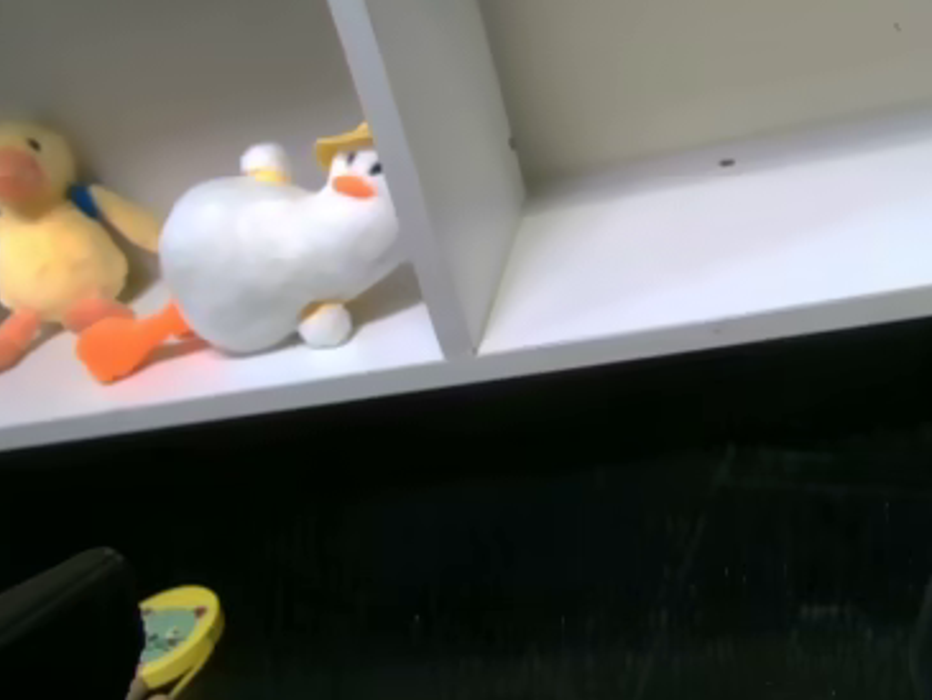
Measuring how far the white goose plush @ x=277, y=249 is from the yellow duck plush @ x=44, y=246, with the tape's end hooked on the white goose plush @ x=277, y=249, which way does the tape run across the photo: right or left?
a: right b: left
b

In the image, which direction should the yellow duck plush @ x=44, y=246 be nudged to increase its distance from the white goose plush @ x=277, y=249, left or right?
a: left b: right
a

